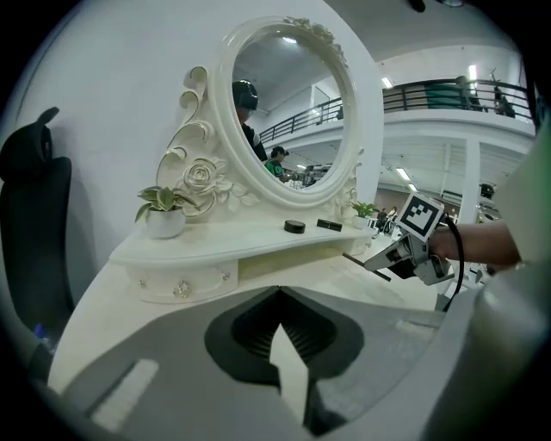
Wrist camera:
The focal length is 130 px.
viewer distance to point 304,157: 3.7 m.
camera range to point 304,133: 3.3 m.
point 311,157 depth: 3.6 m.
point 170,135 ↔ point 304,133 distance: 4.1 m.
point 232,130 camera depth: 0.2 m.
